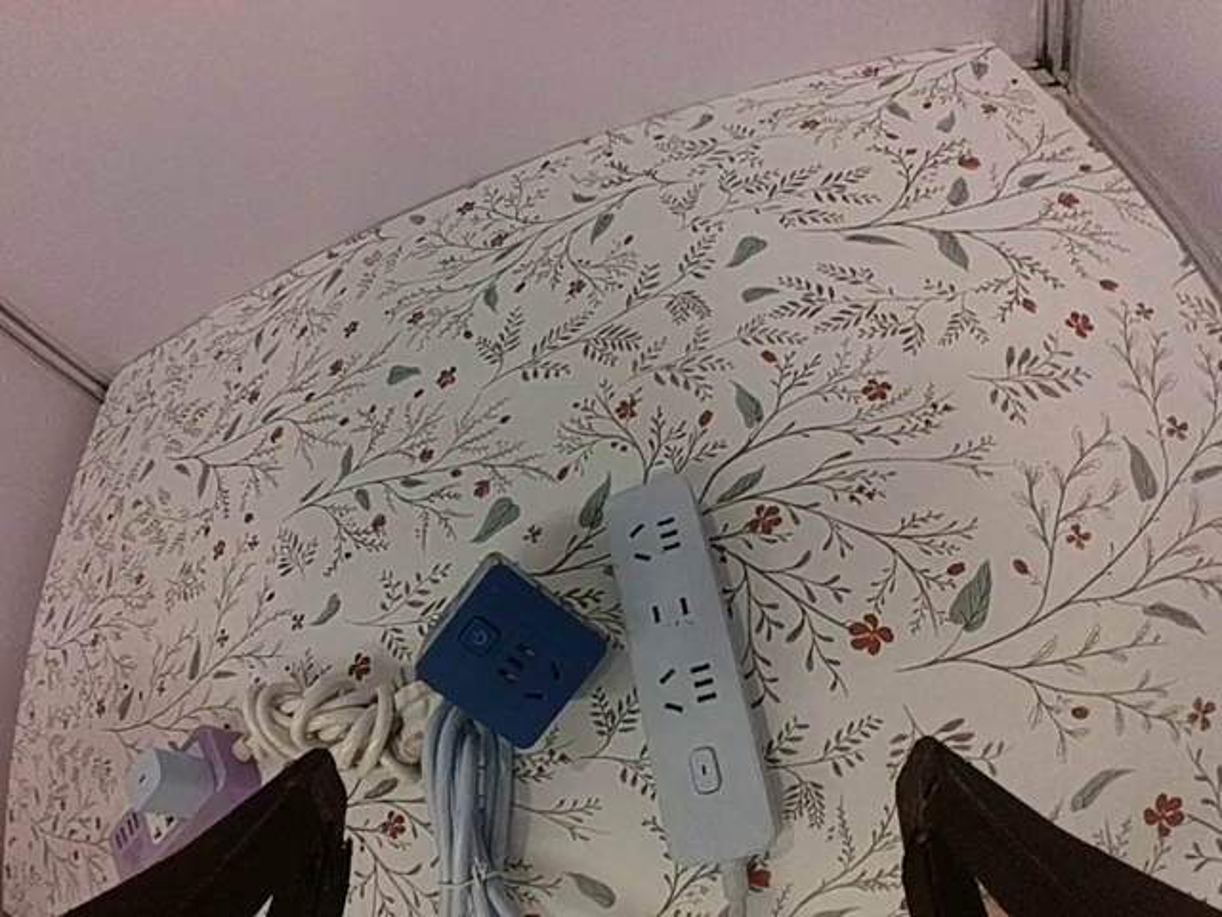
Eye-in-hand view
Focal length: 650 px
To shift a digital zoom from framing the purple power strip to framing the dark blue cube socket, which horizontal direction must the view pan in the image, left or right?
right
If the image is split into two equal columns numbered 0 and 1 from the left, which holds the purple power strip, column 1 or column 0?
column 0
